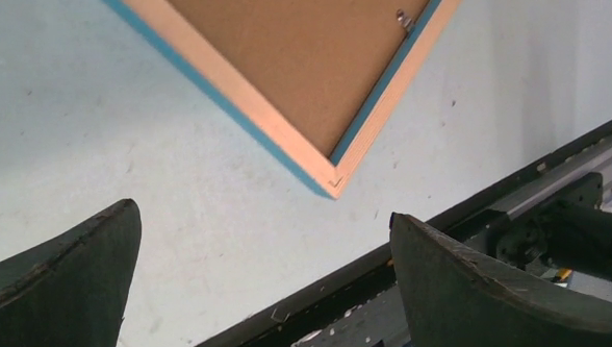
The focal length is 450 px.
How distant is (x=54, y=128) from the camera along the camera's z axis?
19.5 cm

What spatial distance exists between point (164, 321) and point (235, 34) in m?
0.161

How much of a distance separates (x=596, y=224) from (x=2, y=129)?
467 millimetres

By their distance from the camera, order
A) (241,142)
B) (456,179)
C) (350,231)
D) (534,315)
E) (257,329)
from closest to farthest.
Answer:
(534,315)
(241,142)
(257,329)
(350,231)
(456,179)

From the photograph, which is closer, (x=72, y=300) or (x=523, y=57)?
(x=72, y=300)

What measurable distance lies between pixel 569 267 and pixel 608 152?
6.98 inches

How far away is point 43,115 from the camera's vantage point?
19.1 cm

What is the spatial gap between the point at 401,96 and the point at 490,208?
17.2cm

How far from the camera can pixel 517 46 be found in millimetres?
405

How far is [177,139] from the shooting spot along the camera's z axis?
231 millimetres

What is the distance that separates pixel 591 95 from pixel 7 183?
543 mm

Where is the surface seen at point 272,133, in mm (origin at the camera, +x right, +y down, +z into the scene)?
(-20, -23, 258)

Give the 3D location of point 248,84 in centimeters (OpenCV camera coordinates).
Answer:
(-3.2, -4.9, 24.4)

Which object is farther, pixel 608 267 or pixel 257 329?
pixel 608 267

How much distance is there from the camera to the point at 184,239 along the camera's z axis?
24.2 cm

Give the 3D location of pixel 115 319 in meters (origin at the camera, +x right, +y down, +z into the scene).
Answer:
(-0.055, 0.042, 0.123)

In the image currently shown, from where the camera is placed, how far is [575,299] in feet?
0.272

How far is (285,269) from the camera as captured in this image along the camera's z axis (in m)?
0.287

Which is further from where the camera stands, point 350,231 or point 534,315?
point 350,231

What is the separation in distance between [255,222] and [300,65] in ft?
0.318

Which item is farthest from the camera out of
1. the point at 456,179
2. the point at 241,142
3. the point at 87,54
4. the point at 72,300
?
the point at 456,179

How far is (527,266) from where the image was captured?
0.444m

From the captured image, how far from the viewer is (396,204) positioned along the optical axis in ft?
1.117
